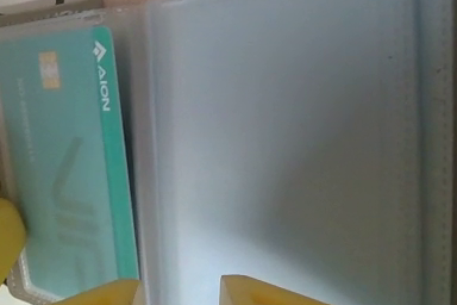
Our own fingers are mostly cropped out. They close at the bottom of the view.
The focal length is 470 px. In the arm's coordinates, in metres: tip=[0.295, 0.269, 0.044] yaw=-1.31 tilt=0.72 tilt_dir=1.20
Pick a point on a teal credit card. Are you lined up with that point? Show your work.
Teal credit card: pixel (54, 81)
Going straight down, the gripper lands at: (239, 263)
Error right in the image ≈ -0.061 m
Error up in the image ≈ 0.046 m
Image right, in the arm's axes = (cos(yaw), sin(yaw)) = (cos(-1.31), sin(-1.31)) = (0.258, -0.966)
Image up, in the arm's axes = (-sin(yaw), cos(yaw)) = (0.966, 0.258)
Move = error right · image right + error up · image up = -0.061 · (0.258, -0.966) + 0.046 · (0.966, 0.258) = (0.029, 0.071) m
Target = tip + move = (0.295, 0.269) + (0.029, 0.071) = (0.324, 0.340) m
Length of the move = √(0.029² + 0.071²) = 0.077 m
Lined up (within 0.02 m)? 0.077 ≥ 0.02, so no
